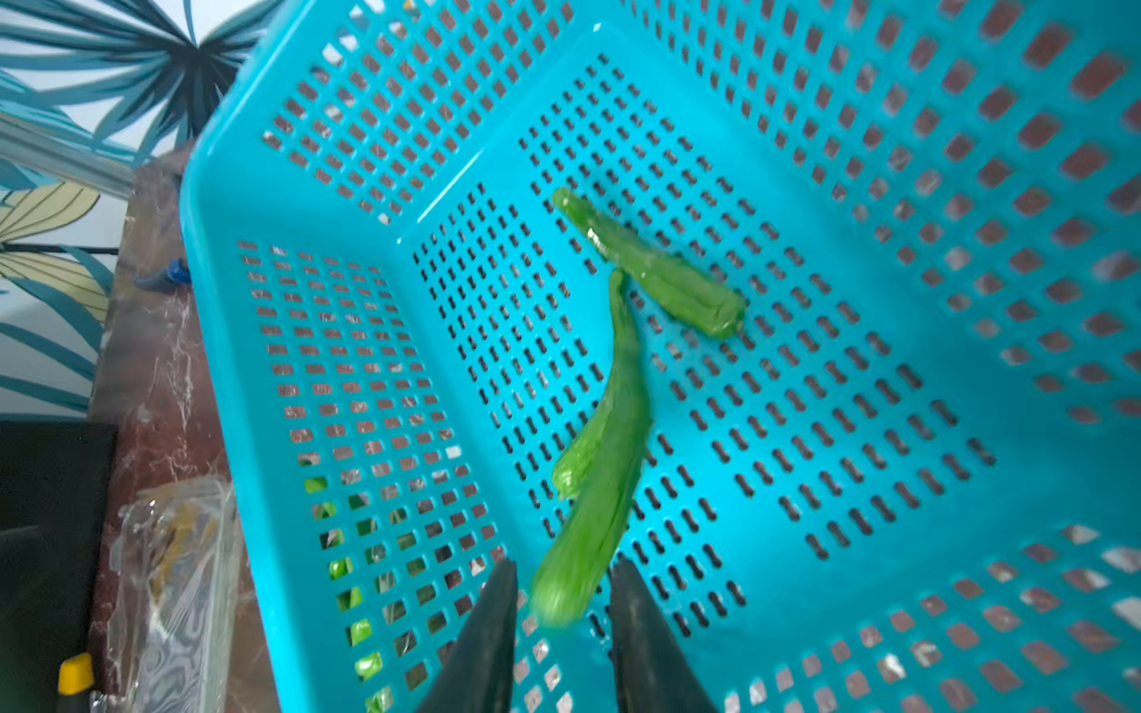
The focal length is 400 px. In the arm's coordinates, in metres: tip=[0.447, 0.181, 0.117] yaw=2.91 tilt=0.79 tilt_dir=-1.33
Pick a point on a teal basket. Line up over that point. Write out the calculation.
Teal basket: pixel (881, 540)
Where the gripper would land: (652, 517)
Gap right in the image: about 0.085 m
Gap up in the image: about -0.002 m
Image right, in the arm's axes = (cos(yaw), sin(yaw)) = (cos(2.91), sin(2.91)) = (-0.973, 0.230)
Image up, in the arm's axes = (-sin(yaw), cos(yaw)) = (-0.230, -0.973)
Move = gap right * image right + gap up * image up = 0.085 * (-0.973, 0.230) + (-0.002) * (-0.230, -0.973) = (-0.082, 0.021) m
Goal = tip + move = (0.447, 0.181) + (-0.082, 0.021) = (0.365, 0.202) m
Distance to move = sqrt((-0.082)^2 + 0.021^2) = 0.085 m
Lined up already (within 0.02 m)? 0.085 >= 0.02, so no
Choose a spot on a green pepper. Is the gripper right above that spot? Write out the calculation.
Green pepper: pixel (691, 295)
Where the gripper would land: (652, 517)
Gap right in the image: about 0.025 m
Gap up in the image: about 0.090 m
Image right, in the arm's axes = (cos(yaw), sin(yaw)) = (cos(2.91), sin(2.91)) = (-0.973, 0.230)
Image up, in the arm's axes = (-sin(yaw), cos(yaw)) = (-0.230, -0.973)
Move = gap right * image right + gap up * image up = 0.025 * (-0.973, 0.230) + 0.090 * (-0.230, -0.973) = (-0.045, -0.082) m
Goal = tip + move = (0.447, 0.181) + (-0.045, -0.082) = (0.402, 0.099) m
Distance to move = sqrt((-0.045)^2 + (-0.082)^2) = 0.094 m
Lined up (within 0.02 m)? 0.094 >= 0.02, so no
